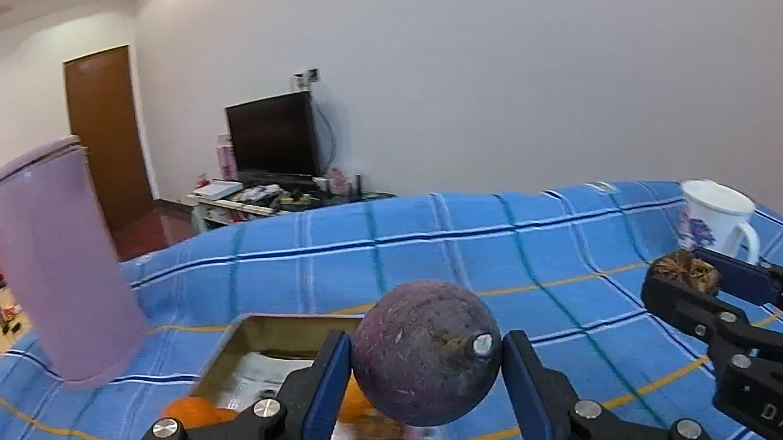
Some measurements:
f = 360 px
(1) Find the depth of the round dull-purple fruit. No need to be exact. Spell it out.
Solution: Ninety-nine millimetres.
(2) Width across the round dull-purple fruit, please. No need to be exact. Spell it out.
Solution: Forty-five millimetres.
(3) What's the z-distance of the blue checked cloth from the camera? No need to be exact. Spell it out.
Solution: Three hundred eighty-one millimetres.
